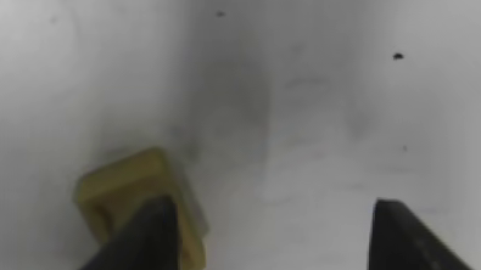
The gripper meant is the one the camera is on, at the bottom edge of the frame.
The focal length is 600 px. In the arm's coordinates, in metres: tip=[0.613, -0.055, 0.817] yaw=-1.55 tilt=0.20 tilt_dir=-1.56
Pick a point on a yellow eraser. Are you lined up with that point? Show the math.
Yellow eraser: at (112, 191)
Spot straight below the gripper: (239, 155)
Offset right in the picture ≈ -0.033 m
Offset up in the picture ≈ -0.002 m
Picture right, in the arm's axes = (cos(yaw), sin(yaw)) = (cos(-1.55), sin(-1.55)) = (0.021, -1.000)
Picture up, in the arm's axes = (-sin(yaw), cos(yaw)) = (1.000, 0.021)
Move = offset right × picture right + offset up × picture up = -0.033 × (0.021, -1.000) + (-0.002) × (1.000, 0.021) = (-0.003, 0.033) m
Target = tip + move = (0.613, -0.055) + (-0.003, 0.033) = (0.610, -0.022) m
Distance to move = √((-0.003)² + 0.033²) = 0.033 m
Lined up (within 0.02 m)? 0.033 ≥ 0.02, so no
